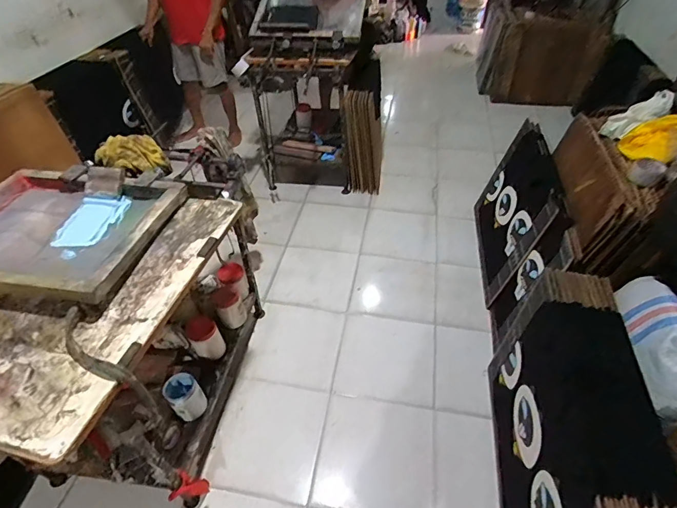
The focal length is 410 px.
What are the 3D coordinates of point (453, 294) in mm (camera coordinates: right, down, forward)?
(553, 196, 1974)

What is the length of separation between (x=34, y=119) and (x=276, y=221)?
1.260 m

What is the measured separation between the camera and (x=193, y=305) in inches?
64.55

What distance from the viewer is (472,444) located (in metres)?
1.523

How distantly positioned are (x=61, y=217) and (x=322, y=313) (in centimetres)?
110.0

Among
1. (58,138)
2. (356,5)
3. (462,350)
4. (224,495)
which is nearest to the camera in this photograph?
(224,495)

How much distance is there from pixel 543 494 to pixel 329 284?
1262 mm

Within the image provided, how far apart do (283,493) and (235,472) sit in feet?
0.632

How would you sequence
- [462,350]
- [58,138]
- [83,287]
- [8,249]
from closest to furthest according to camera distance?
[83,287]
[8,249]
[462,350]
[58,138]

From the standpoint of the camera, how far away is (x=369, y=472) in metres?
1.568

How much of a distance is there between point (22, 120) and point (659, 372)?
260.1 centimetres

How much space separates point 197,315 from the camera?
5.347 ft

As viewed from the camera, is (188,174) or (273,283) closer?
(188,174)

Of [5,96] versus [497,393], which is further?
[5,96]

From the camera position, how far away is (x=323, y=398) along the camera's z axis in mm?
1655

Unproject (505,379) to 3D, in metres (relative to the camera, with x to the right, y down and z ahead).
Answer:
(0.580, 0.436, 1.422)

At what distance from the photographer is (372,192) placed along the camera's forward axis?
8.773 ft

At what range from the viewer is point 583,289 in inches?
46.54

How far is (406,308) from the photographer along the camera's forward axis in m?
2.011

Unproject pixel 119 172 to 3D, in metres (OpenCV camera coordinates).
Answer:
(-0.680, -0.252, 1.273)

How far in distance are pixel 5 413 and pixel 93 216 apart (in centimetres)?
59.3

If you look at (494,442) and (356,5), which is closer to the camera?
(494,442)

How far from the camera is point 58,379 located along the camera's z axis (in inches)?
33.69
